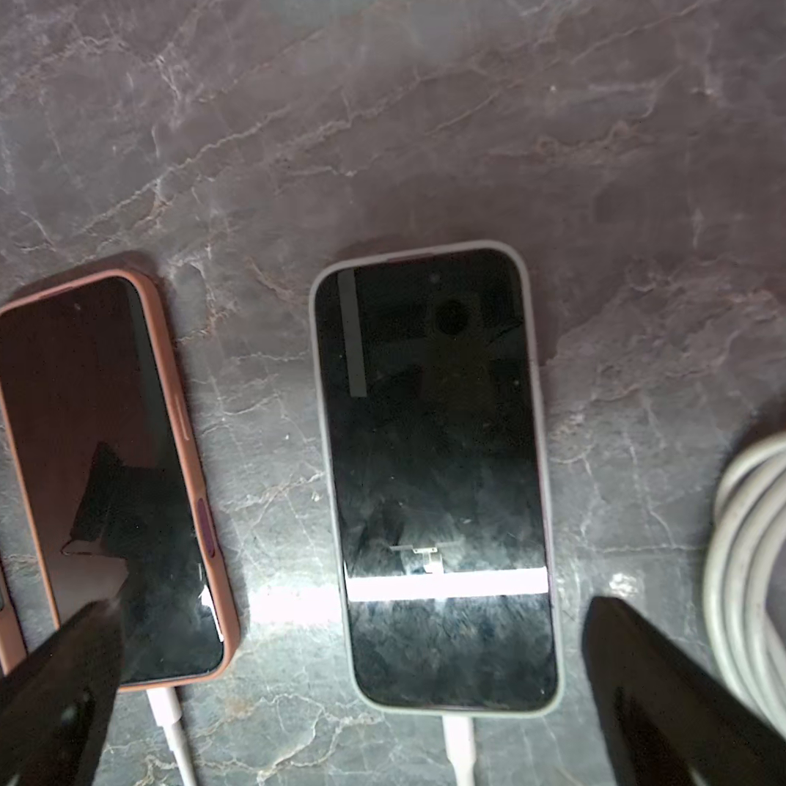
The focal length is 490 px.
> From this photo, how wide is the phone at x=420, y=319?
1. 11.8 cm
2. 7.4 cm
2. 7.4 cm
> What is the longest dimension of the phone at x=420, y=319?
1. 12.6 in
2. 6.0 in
2. 6.0 in
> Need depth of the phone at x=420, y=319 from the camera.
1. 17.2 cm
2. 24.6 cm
1. 17.2 cm
